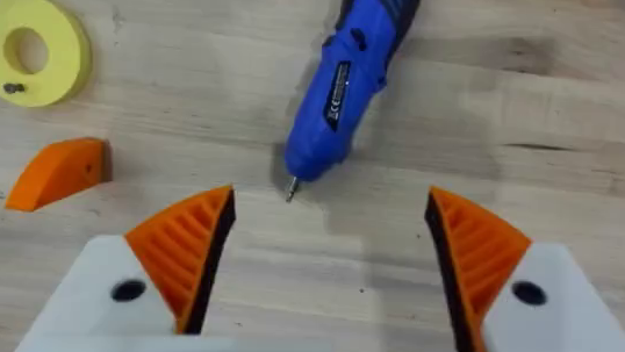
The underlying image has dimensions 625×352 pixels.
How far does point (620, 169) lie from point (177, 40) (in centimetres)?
39.1

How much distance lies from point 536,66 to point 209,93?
0.271 meters

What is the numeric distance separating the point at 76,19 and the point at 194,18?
0.096 metres

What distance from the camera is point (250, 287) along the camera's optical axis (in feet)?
1.271

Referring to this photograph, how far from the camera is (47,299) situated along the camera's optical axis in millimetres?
400

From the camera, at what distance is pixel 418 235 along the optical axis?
0.372 meters

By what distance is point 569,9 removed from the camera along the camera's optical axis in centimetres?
33.4

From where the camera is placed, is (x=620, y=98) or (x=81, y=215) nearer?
(x=620, y=98)

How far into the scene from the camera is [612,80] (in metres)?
0.343

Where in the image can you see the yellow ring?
(33,49)

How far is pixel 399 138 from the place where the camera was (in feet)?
1.177

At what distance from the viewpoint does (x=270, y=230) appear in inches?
14.87

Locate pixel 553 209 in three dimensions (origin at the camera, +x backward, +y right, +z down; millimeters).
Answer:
(-364, 208, 29)

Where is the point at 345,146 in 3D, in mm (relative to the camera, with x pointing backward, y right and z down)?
(-331, 26, -23)

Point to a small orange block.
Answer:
(60, 173)

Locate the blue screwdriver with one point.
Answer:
[347, 73]

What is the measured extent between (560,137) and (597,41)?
8.1 centimetres

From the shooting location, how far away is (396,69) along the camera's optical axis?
0.348 meters
